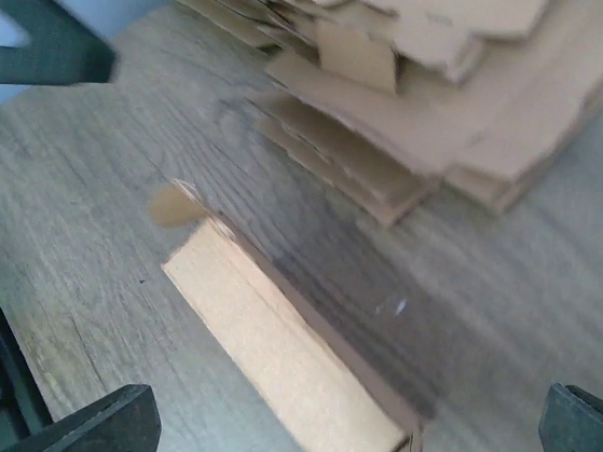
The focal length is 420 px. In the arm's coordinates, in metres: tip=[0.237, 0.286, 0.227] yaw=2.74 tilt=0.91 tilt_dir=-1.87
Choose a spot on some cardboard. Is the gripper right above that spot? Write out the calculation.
Cardboard: at (341, 412)
Going straight down, the gripper lands at: (383, 440)
Gap right in the picture ≈ -0.020 m
Gap up in the picture ≈ 0.013 m
Picture right, in the arm's axes = (cos(yaw), sin(yaw)) = (cos(2.74), sin(2.74)) = (-0.920, 0.391)
Picture up, in the arm's axes = (-sin(yaw), cos(yaw)) = (-0.391, -0.920)
Move = gap right × picture right + gap up × picture up = -0.020 × (-0.920, 0.391) + 0.013 × (-0.391, -0.920) = (0.013, -0.020) m
New position = tip + move = (0.237, 0.286) + (0.013, -0.020) = (0.250, 0.266) m
Length of the move = √(0.013² + (-0.020)²) = 0.024 m
Lined up (within 0.02 m)? 0.024 ≥ 0.02, so no
